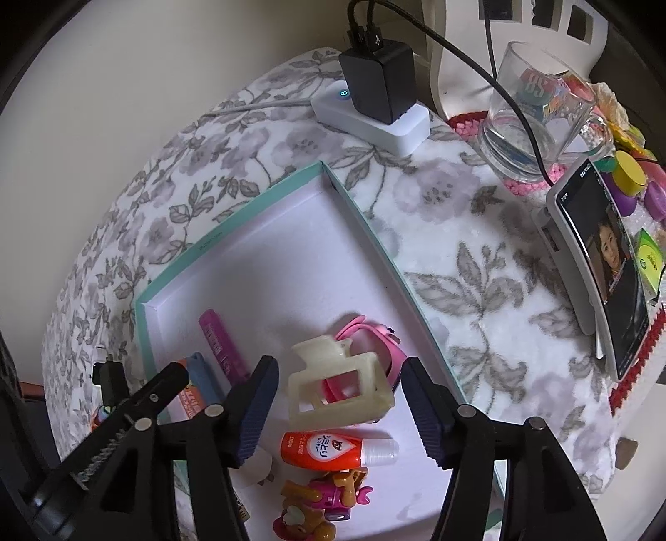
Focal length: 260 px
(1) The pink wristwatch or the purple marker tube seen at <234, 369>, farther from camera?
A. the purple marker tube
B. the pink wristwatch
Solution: A
